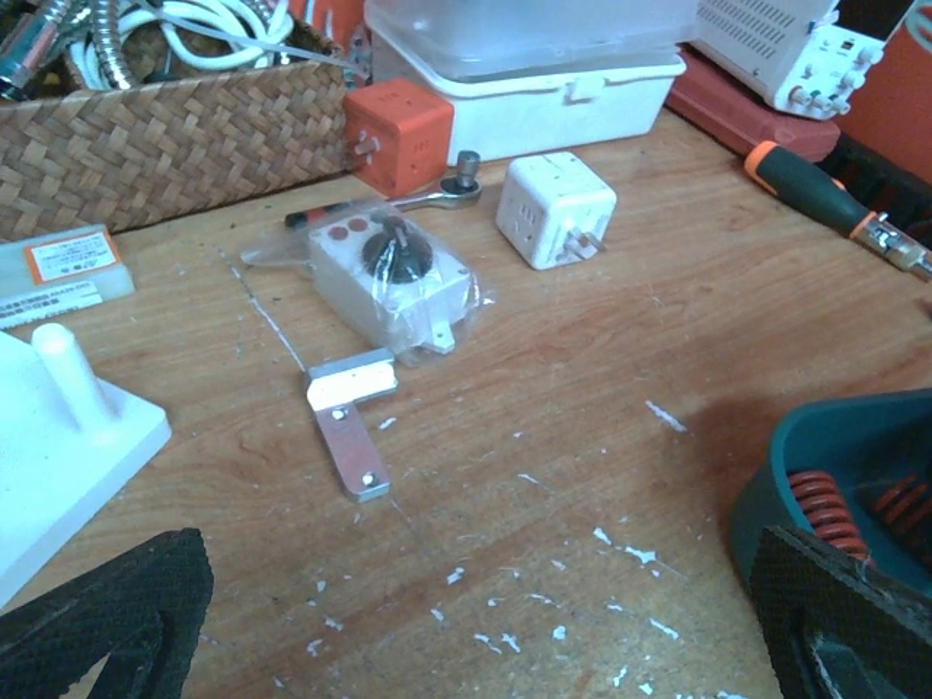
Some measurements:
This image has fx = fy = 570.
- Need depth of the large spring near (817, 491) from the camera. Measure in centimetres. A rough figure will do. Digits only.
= 27
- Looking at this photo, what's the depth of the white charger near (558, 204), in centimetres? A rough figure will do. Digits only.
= 36
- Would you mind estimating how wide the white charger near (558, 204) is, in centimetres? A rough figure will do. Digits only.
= 7
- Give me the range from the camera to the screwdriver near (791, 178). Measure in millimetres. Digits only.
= 505
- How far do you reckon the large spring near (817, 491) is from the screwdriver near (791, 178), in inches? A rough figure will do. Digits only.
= 14
